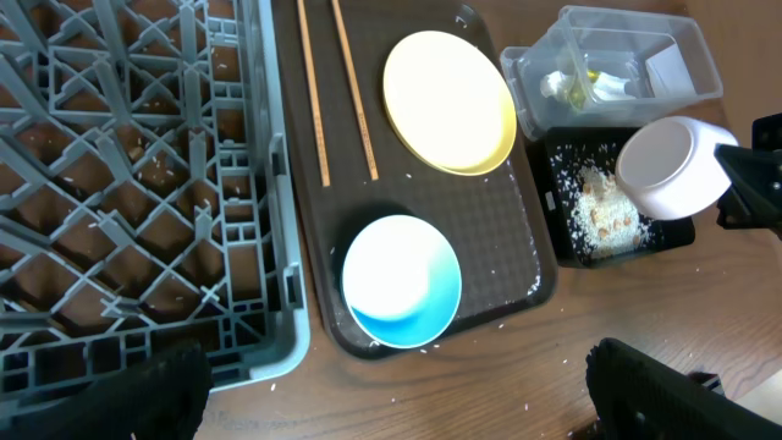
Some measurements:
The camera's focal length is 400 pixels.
### How wide is the yellow plate from the gripper's point of view? Report lengths in inches. Number only.
7.3

### Camera distance of the white bowl at (x=672, y=177)? Report lengths in inches. Number only.
16.1

### Identify whichever of the grey rack and the yellow plate lies farther from the camera.
yellow plate

### distance the grey rack at (x=148, y=269) and the white bowl at (x=672, y=177)
Report lengths in inches. Number only.
19.7

